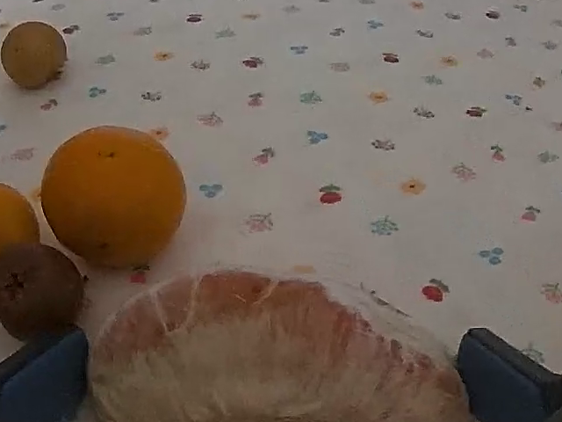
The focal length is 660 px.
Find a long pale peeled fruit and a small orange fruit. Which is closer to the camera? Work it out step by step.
Long pale peeled fruit: at (215, 352), depth ≈ 13.7 cm
Small orange fruit: at (112, 189), depth ≈ 16.1 cm
Depths: 13.7 < 16.1
Answer: long pale peeled fruit
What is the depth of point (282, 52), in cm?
26.1
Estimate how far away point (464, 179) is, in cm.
20.4
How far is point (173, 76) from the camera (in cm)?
24.8
